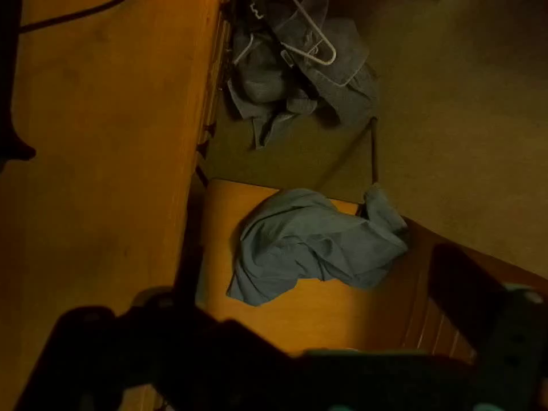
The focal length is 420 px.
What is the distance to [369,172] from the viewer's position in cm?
127.9

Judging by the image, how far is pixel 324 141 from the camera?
1241 millimetres

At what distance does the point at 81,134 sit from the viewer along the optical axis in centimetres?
46.9

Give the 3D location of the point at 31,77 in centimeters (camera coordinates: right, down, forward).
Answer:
(-26.7, -14.1, 44.4)

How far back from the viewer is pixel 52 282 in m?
0.533

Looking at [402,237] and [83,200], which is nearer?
[83,200]

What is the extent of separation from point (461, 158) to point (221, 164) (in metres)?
0.701

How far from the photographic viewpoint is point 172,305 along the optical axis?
11.2 cm

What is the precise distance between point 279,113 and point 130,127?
0.732 meters

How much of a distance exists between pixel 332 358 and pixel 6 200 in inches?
20.59

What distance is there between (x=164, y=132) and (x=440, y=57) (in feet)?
3.141

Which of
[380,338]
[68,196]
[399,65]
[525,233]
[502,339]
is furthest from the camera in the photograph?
[525,233]

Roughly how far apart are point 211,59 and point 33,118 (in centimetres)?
21.4

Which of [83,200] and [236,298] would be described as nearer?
[83,200]

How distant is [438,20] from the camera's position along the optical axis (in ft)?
3.748

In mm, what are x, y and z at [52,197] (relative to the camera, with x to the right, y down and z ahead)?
(-271, -10, 494)

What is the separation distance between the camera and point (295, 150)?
1.249 meters

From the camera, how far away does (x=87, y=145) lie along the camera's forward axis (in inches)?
18.66

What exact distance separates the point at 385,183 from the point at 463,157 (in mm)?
228

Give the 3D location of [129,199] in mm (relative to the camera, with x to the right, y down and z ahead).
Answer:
(-177, -7, 502)

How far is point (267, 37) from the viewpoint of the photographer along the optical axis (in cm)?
105.4

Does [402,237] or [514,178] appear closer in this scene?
[402,237]

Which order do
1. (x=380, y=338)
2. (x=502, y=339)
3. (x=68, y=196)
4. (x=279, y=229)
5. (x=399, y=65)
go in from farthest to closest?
(x=399, y=65) → (x=380, y=338) → (x=279, y=229) → (x=68, y=196) → (x=502, y=339)
